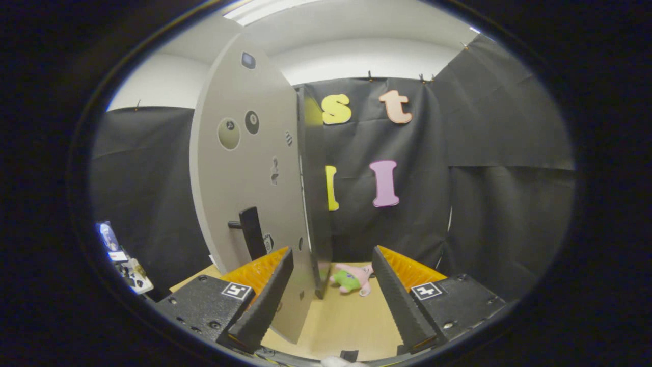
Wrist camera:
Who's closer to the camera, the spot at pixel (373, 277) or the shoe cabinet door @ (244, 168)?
the shoe cabinet door @ (244, 168)

